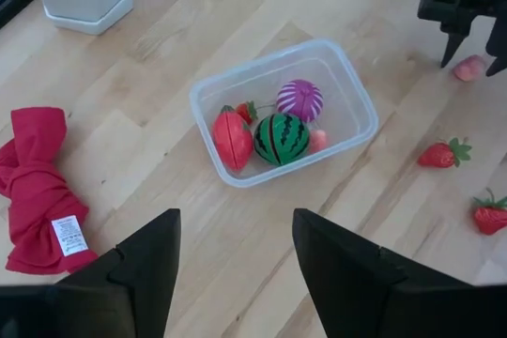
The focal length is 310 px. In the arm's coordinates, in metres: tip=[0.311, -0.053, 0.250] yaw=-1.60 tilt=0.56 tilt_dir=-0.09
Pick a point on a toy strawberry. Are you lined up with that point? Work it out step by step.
Toy strawberry: pixel (444, 155)
Spot straight below the gripper: (212, 234)
Error right in the picture: about 0.273 m
Error up in the picture: about 0.091 m
Picture right, in the arm's axes = (cos(yaw), sin(yaw)) = (cos(-1.60), sin(-1.60)) = (-0.029, -1.000)
Picture up, in the arm's axes = (-sin(yaw), cos(yaw)) = (1.000, -0.029)
Move = error right * picture right + error up * picture up = 0.273 * (-0.029, -1.000) + 0.091 * (1.000, -0.029) = (0.083, -0.276) m
New position = tip + move = (0.311, -0.053) + (0.083, -0.276) = (0.394, -0.329) m
Distance to move = sqrt(0.083^2 + (-0.276)^2) = 0.288 m
Lined up (within 0.02 m)? 0.288 >= 0.02, so no
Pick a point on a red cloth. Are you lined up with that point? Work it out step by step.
Red cloth: pixel (23, 175)
Spot straight below the gripper: (212, 234)
Error right in the picture: about -0.205 m
Error up in the picture: about 0.061 m
Picture right, in the arm's axes = (cos(yaw), sin(yaw)) = (cos(-1.60), sin(-1.60)) = (-0.029, -1.000)
Picture up, in the arm's axes = (-sin(yaw), cos(yaw)) = (1.000, -0.029)
Move = error right * picture right + error up * picture up = -0.205 * (-0.029, -1.000) + 0.061 * (1.000, -0.029) = (0.067, 0.203) m
New position = tip + move = (0.311, -0.053) + (0.067, 0.203) = (0.378, 0.150) m
Distance to move = sqrt(0.067^2 + 0.203^2) = 0.214 m
Lined up (within 0.02 m)? 0.214 >= 0.02, so no
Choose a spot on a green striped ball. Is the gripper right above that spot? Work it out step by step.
Green striped ball: pixel (281, 140)
Spot straight below the gripper: (212, 234)
Error right in the picture: about 0.071 m
Error up in the picture: about 0.098 m
Picture right, in the arm's axes = (cos(yaw), sin(yaw)) = (cos(-1.60), sin(-1.60)) = (-0.029, -1.000)
Picture up, in the arm's axes = (-sin(yaw), cos(yaw)) = (1.000, -0.029)
Move = error right * picture right + error up * picture up = 0.071 * (-0.029, -1.000) + 0.098 * (1.000, -0.029) = (0.096, -0.074) m
New position = tip + move = (0.311, -0.053) + (0.096, -0.074) = (0.407, -0.127) m
Distance to move = sqrt(0.096^2 + (-0.074)^2) = 0.121 m
Lined up (within 0.02 m)? 0.121 >= 0.02, so no
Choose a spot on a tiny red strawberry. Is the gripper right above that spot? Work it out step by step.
Tiny red strawberry: pixel (245, 109)
Spot straight below the gripper: (212, 234)
Error right in the picture: about 0.040 m
Error up in the picture: about 0.150 m
Picture right, in the arm's axes = (cos(yaw), sin(yaw)) = (cos(-1.60), sin(-1.60)) = (-0.029, -1.000)
Picture up, in the arm's axes = (-sin(yaw), cos(yaw)) = (1.000, -0.029)
Move = error right * picture right + error up * picture up = 0.040 * (-0.029, -1.000) + 0.150 * (1.000, -0.029) = (0.149, -0.044) m
New position = tip + move = (0.311, -0.053) + (0.149, -0.044) = (0.460, -0.097) m
Distance to move = sqrt(0.149^2 + (-0.044)^2) = 0.155 m
Lined up (within 0.02 m)? 0.155 >= 0.02, so no
